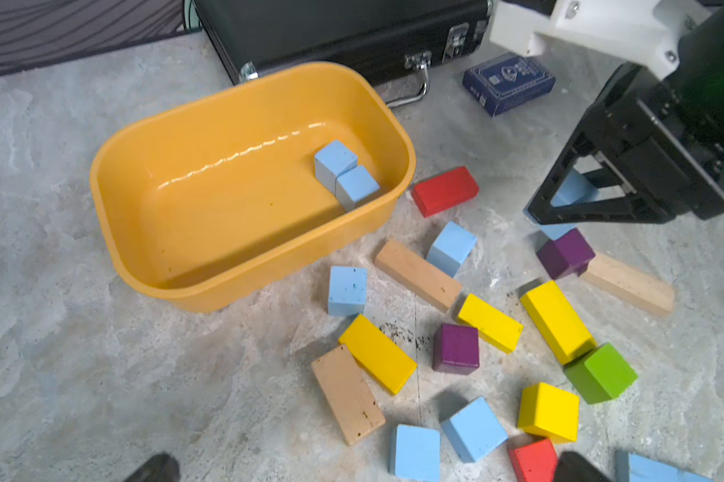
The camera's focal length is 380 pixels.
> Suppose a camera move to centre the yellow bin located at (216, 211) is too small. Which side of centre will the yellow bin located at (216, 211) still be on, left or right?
Left.
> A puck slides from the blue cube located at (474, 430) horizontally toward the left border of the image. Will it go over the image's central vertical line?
Yes.
